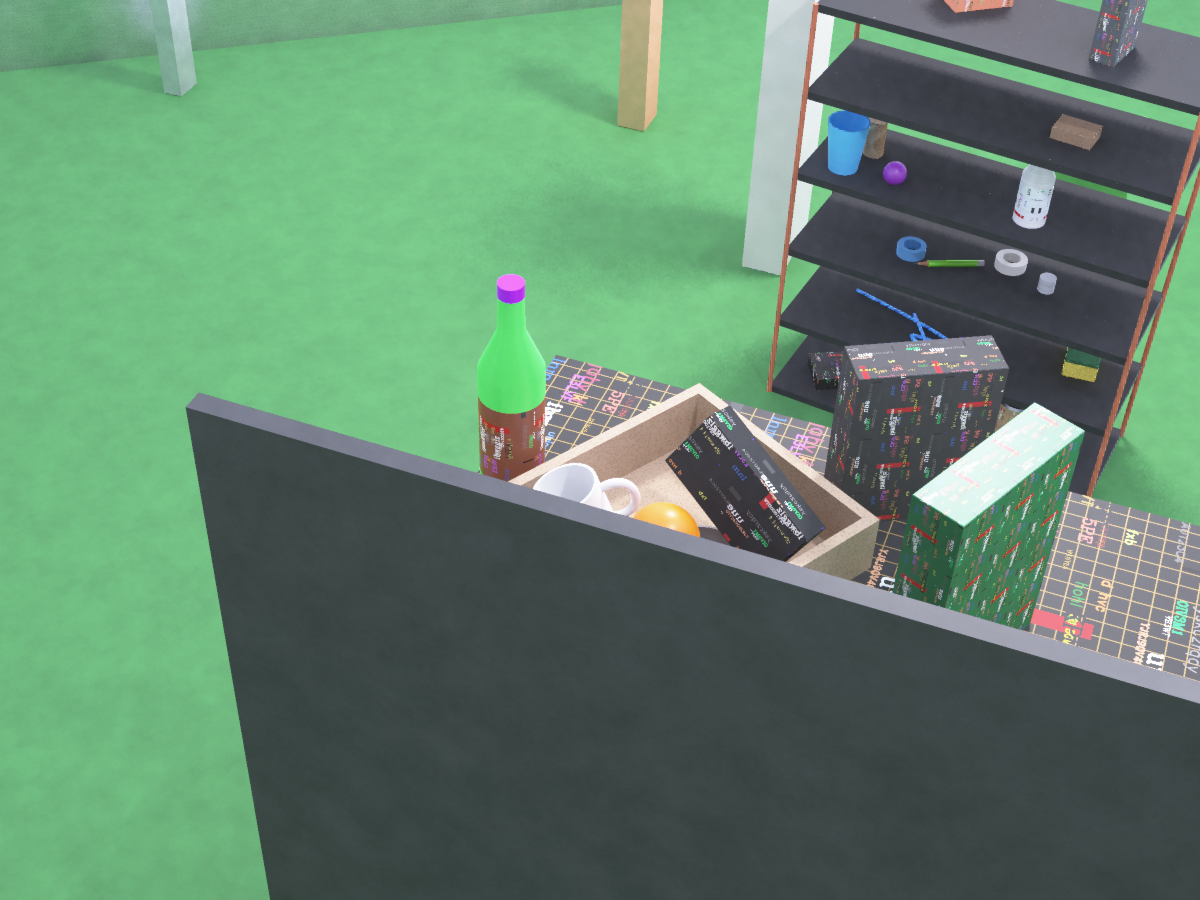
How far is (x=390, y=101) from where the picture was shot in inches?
159.38

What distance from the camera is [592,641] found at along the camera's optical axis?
1.353m

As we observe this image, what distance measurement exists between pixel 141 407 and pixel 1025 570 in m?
1.924

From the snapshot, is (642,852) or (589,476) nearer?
(642,852)

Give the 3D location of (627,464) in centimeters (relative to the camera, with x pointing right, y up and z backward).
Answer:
(3.3, -1.7, -203.6)

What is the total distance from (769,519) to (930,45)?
9.112 ft

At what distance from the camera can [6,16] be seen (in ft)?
13.174

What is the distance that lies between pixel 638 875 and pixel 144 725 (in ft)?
4.330

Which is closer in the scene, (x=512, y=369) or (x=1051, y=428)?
(x=1051, y=428)

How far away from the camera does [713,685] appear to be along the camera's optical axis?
4.371 ft

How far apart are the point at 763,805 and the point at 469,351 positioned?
6.685 ft

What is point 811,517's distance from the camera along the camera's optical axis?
186.7 centimetres

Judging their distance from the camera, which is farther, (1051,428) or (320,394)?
(320,394)

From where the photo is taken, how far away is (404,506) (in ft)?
4.384

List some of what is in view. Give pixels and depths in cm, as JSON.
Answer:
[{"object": "bottle", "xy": [511, 391], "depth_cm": 187.7}]

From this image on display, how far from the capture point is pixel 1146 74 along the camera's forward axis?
2.603 meters

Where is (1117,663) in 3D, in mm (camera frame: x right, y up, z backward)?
(358, -148, -1184)

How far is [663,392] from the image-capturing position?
2.169 meters
